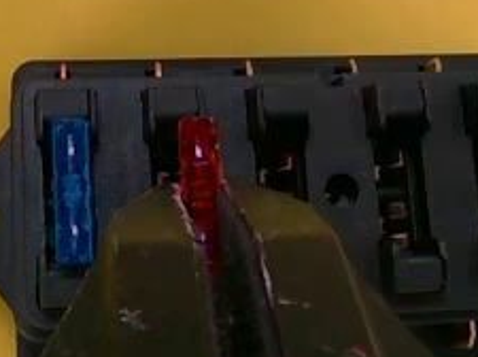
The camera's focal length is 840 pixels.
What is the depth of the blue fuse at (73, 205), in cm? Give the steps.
Actual size ≈ 2.1 cm
Opposite edges: (73, 117), (73, 268)
Size in pixels = 268 − 117 = 151 px
Depth = focal length × actual size ÷ size in pixels = 840 × 2.1 ÷ 151 = 11.7 cm
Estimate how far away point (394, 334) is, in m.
0.068
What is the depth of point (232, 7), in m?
0.149
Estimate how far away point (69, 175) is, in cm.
11.7
